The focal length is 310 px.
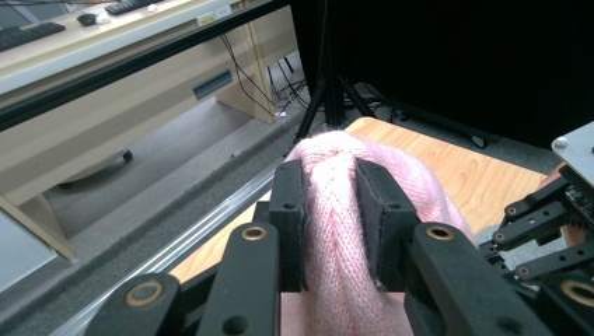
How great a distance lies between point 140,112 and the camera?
4.066 feet

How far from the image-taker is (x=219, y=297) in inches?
2.07

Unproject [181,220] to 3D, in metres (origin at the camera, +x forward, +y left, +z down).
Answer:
(1.312, 0.502, 0.226)

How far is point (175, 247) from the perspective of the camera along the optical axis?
120.1 cm

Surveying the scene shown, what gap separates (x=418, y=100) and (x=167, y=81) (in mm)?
1157

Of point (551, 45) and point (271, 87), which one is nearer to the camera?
point (551, 45)

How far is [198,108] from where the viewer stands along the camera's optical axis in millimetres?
2035

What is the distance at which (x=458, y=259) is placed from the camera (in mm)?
61

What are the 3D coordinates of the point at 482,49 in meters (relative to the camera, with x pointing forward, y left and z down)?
(1.134, -0.696, -0.446)

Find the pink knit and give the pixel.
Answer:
(334, 189)

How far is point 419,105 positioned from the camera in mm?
1504

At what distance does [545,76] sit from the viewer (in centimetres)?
105.1

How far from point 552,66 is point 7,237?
1953mm

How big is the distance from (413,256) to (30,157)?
134.4 cm

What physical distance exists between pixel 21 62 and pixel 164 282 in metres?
1.224

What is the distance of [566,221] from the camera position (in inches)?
8.18

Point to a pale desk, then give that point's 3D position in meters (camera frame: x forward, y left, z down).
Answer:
(139, 104), at (1.221, 0.638, -0.258)

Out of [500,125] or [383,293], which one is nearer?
[383,293]
